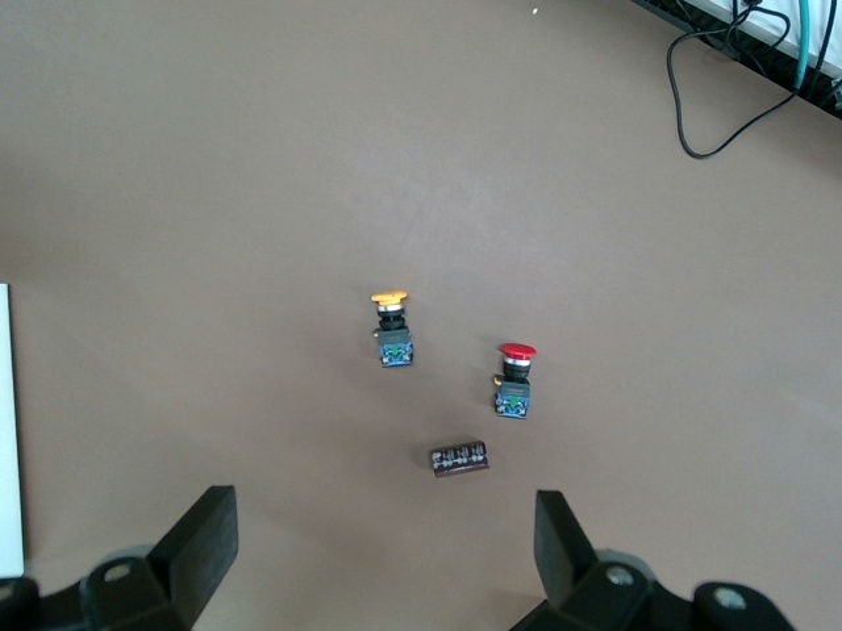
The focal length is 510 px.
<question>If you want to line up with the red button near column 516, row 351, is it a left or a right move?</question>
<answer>right</answer>
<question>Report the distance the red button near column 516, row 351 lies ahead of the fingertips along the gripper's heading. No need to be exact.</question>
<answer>15 in</answer>
